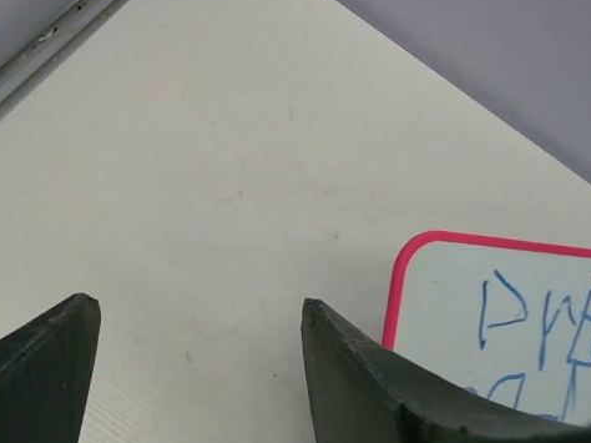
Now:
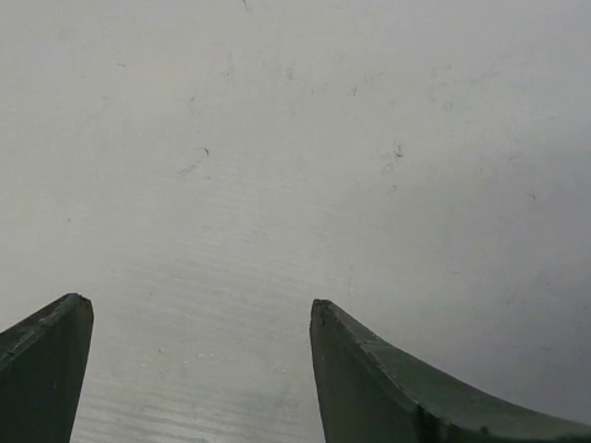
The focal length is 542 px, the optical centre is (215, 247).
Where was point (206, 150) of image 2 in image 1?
[240, 193]
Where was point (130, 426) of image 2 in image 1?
[162, 314]
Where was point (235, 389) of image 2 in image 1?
[214, 317]
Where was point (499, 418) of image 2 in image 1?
on the gripper
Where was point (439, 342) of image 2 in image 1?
hidden
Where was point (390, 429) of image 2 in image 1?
on the gripper
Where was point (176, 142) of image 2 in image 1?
[226, 182]
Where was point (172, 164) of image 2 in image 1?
[221, 193]
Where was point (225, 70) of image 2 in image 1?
[265, 150]
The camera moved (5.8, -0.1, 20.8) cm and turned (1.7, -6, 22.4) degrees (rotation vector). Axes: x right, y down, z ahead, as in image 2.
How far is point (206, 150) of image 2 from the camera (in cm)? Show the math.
In image 1: (240, 193)
Lens distortion: small
With the camera's turn undone = (240, 193) rotated by (-1.7, 6, -22.4) degrees = (276, 192)
Shift in x = 276 - 206 = 70 px
Pixels from centre = 276 - 215 = 61 px
Depth = (focal length * move right - pixels from centre * move ahead) / shift = (542 * 5.8 - 61 * 20.8) / 70 = (3143.6 - 1268.8) / 70 = 1874.8 / 70 = 26.8 cm
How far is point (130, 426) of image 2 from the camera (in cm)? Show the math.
In image 1: (162, 314)
Lens distortion: small
With the camera's turn undone = (162, 314) rotated by (-1.7, 6, -22.4) degrees = (250, 334)
Shift in x = 250 - 130 = 120 px
Pixels from centre = 250 - 215 = 35 px
Depth = (focal length * move right - pixels from centre * move ahead) / shift = (542 * 5.8 - 35 * 20.8) / 120 = (3143.6 - 728) / 120 = 2415.6 / 120 = 20.1 cm
